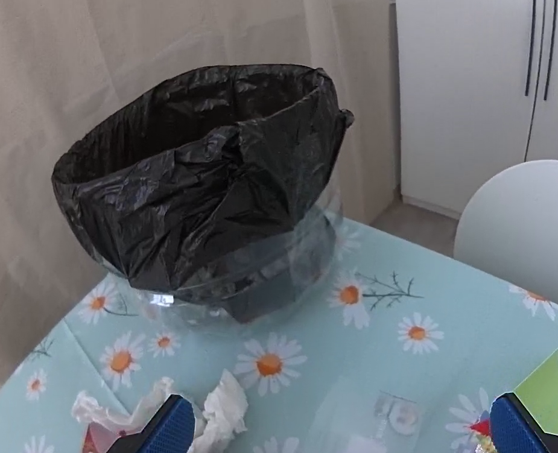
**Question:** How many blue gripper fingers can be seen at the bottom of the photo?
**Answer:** Two fingers

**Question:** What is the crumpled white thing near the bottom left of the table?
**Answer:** It looks like a crumpled tissue or piece of paper.

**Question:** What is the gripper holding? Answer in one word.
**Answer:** Nothing

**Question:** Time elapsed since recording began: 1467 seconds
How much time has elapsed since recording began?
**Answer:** 1467 seconds

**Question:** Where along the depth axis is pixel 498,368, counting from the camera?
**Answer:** About 24.0 cm.

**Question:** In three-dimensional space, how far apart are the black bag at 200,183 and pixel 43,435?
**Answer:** About 31.5 cm.

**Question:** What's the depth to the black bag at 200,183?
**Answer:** About 20.1 cm.

